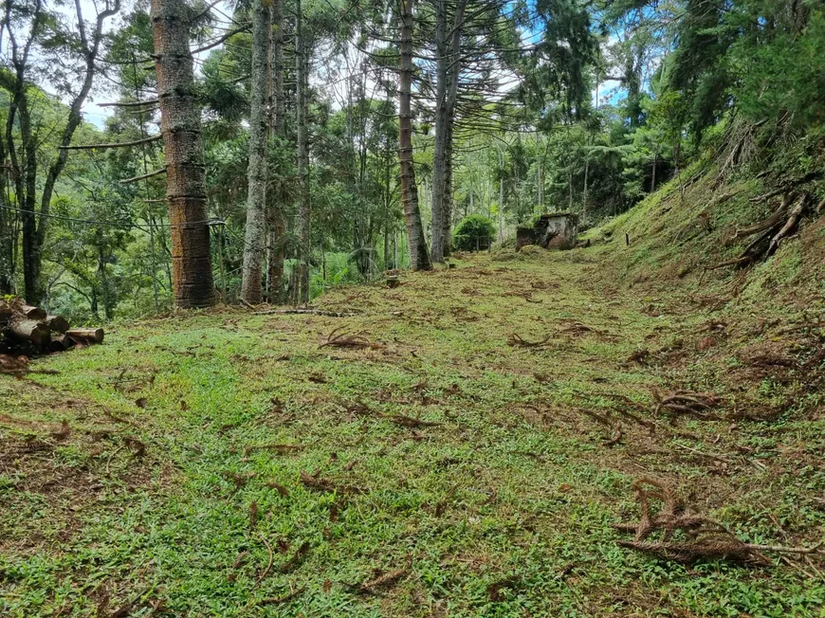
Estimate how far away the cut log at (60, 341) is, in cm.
368.2
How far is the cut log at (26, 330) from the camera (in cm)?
349.6
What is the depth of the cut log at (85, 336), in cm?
387.9
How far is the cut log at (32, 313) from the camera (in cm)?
364.2
